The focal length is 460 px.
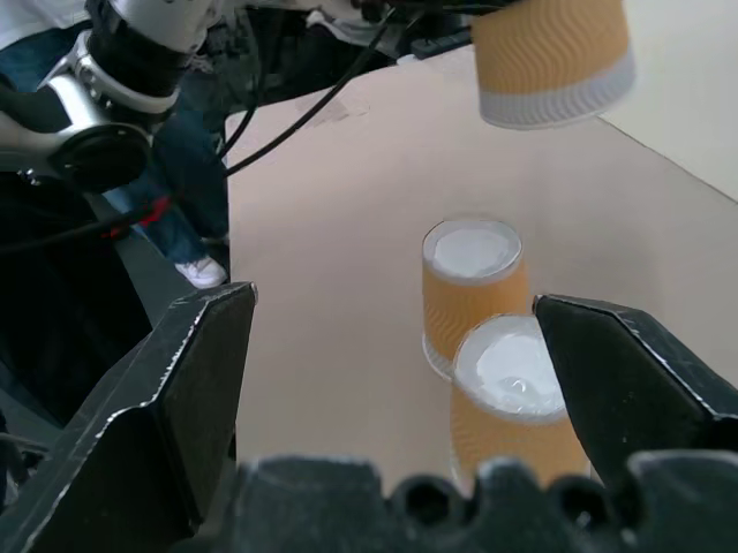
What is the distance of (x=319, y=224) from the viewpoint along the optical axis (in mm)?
417

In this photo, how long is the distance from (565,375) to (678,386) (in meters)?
0.03

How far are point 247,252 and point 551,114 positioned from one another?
0.27m

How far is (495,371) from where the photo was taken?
0.557 ft

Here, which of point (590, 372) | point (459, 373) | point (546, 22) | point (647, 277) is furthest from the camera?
point (647, 277)

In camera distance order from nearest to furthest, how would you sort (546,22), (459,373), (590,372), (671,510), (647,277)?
(671,510), (590,372), (459,373), (546,22), (647,277)

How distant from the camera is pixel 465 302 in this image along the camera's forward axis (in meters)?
0.22

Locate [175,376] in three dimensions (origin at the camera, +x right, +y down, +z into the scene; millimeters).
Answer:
(-25, 14, 61)

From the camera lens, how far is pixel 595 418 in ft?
0.26

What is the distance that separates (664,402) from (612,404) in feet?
0.04

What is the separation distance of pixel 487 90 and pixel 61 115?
0.27m

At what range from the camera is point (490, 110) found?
254 mm

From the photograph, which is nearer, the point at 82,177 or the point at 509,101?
the point at 509,101

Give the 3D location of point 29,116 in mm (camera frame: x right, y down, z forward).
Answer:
(-212, -100, 284)

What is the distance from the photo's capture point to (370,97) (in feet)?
1.98

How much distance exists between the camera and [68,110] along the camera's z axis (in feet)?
0.95

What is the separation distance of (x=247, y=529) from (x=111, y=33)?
32.5cm

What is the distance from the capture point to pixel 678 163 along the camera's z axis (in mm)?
385

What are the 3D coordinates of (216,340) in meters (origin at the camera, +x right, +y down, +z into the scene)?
(-0.024, 0.011, 0.074)

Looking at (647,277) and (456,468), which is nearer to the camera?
(456,468)

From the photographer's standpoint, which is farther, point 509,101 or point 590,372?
point 509,101

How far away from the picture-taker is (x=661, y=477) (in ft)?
0.17

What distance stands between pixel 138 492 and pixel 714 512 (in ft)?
0.22
